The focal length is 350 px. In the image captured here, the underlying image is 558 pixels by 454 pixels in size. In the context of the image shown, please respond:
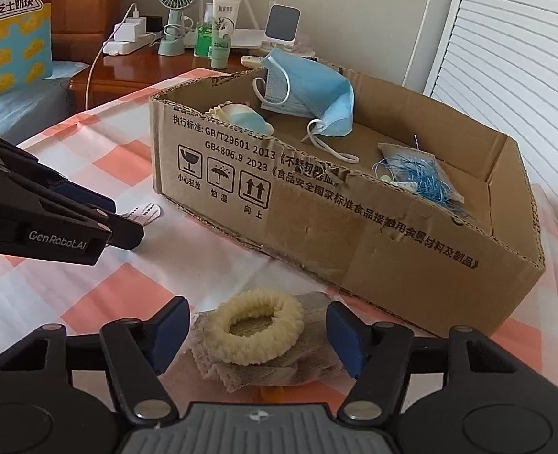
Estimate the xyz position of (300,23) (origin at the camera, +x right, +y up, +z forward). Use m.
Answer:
(0.067, 0.555, 0.865)

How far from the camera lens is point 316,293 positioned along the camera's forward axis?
211 millimetres

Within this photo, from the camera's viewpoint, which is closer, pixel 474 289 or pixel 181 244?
pixel 474 289

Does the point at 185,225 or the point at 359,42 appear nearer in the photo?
the point at 185,225

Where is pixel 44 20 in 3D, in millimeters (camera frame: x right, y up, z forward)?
(-476, 426, 523)

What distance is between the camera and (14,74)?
53.2cm

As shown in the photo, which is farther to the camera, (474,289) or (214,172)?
(214,172)

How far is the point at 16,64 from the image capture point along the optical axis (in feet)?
1.719

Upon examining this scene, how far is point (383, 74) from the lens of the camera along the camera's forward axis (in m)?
0.938

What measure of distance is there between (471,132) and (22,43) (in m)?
0.795

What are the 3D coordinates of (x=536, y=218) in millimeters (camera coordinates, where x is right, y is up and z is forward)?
(164, 5, 184)

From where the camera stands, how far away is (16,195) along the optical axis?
108 millimetres

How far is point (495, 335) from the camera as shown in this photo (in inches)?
8.12

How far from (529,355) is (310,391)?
0.164 m

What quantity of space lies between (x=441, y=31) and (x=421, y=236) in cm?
91.7

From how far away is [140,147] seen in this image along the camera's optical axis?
12.26 inches

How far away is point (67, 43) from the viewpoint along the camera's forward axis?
68.2 centimetres

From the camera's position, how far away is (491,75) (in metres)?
0.584

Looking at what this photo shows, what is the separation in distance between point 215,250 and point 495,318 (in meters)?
0.178

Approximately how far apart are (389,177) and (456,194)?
65 millimetres

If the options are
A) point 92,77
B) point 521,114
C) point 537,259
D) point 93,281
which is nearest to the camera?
point 537,259

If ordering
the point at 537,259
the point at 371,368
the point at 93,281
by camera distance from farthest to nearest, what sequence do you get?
the point at 93,281
the point at 537,259
the point at 371,368

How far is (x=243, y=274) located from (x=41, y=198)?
0.128 meters
